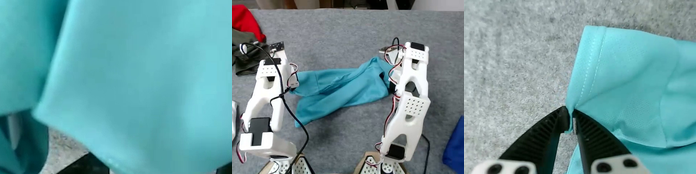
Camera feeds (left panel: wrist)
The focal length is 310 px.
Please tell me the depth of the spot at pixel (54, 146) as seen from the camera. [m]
approx. 0.158 meters
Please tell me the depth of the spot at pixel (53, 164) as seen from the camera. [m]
approx. 0.166 meters
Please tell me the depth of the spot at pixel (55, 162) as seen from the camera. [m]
approx. 0.164 meters
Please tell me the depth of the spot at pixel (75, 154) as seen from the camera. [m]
approx. 0.155 meters
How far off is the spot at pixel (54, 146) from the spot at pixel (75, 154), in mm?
approx. 12 millimeters
